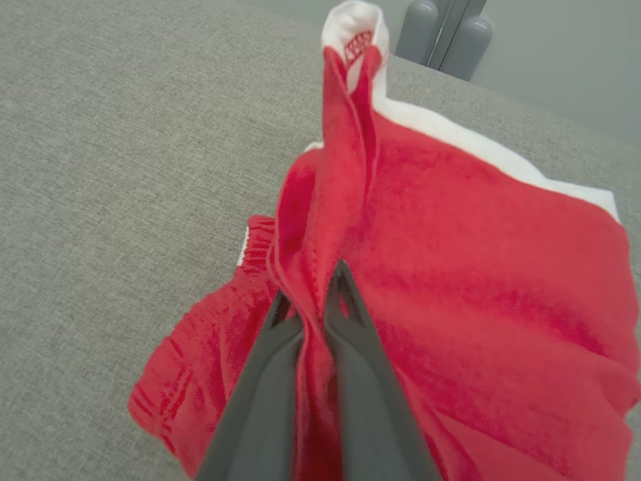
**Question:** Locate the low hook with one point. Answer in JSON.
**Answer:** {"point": null}

**Question:** How far off is the spot at (15, 466) from the spot at (231, 221)? Answer in centimeters. Answer in JSON.
**Answer:** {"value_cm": 13}

**Question:** Depth to the garment seen at (486, 286), please. Answer in centimeters. Answer in JSON.
**Answer:** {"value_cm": 15}

